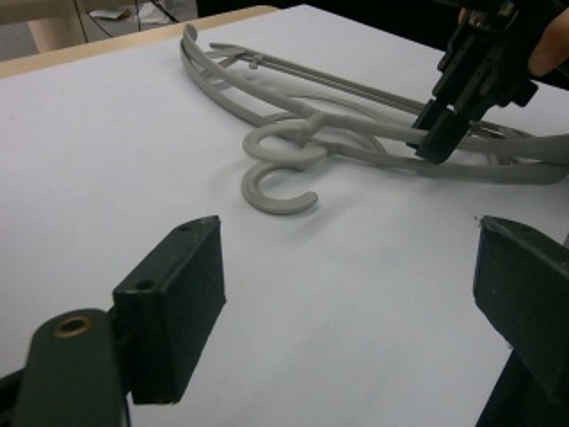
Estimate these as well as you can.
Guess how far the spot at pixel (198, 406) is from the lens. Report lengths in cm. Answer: 18.4 centimetres
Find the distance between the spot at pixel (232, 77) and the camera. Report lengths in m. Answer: 0.395 metres
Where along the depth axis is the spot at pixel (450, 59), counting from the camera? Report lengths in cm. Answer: 29.4 centimetres
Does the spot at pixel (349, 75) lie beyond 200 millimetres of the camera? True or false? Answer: True
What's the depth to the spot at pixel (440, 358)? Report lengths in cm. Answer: 20.4 centimetres
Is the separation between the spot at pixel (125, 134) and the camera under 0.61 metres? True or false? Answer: True
